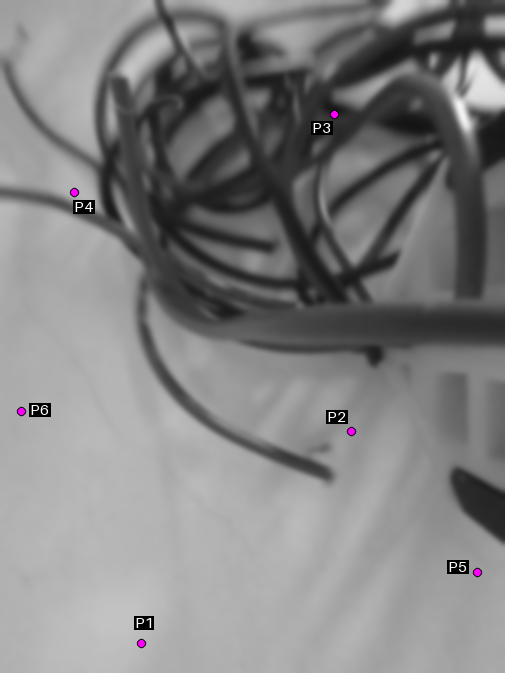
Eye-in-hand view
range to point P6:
5 in
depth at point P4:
5 in
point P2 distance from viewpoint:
4 in
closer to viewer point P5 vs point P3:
point P5
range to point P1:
4 in
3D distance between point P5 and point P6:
5 in
